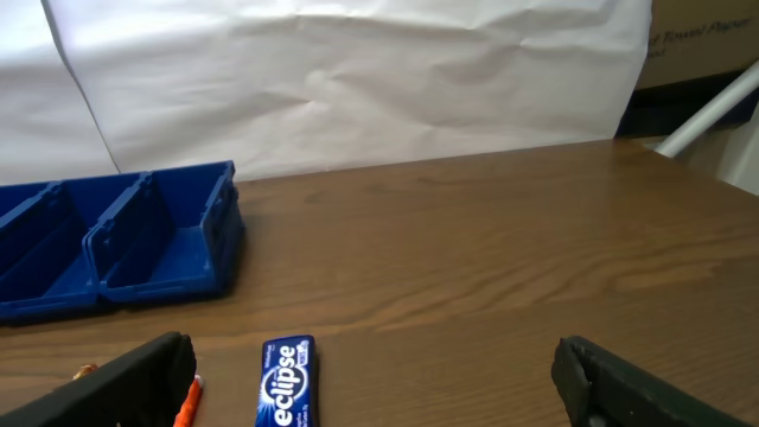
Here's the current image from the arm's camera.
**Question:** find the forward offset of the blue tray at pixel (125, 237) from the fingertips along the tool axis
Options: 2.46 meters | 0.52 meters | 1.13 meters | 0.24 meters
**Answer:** 0.24 meters

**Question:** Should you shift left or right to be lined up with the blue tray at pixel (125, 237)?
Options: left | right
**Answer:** left

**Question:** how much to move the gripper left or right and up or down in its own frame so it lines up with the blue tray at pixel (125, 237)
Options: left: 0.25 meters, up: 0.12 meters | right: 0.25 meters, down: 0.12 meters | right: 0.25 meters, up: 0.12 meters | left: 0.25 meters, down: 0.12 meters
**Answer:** left: 0.25 meters, down: 0.12 meters

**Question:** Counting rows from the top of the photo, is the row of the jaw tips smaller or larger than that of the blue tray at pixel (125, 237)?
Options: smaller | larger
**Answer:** larger

